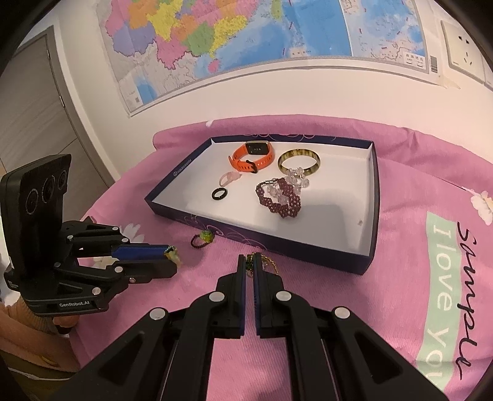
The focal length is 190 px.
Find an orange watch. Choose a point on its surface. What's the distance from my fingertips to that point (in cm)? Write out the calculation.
Where the fingertips would meet: pixel (249, 265), depth: about 12.9 cm
Orange watch: pixel (262, 148), depth: about 29.2 cm
Forward = object depth - fingertip depth = 29.2 - 12.9 = 16.3 cm
Right of the fingertips: about 2.3 cm
Down from the fingertips: about -14.1 cm
Distance = sqrt(forward^2 + right^2 + down^2) = sqrt(16.3^2 + 2.3^2 + (-14.1)^2) = 21.7 cm
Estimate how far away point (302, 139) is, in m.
0.267
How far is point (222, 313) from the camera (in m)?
0.072
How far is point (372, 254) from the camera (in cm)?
11.5
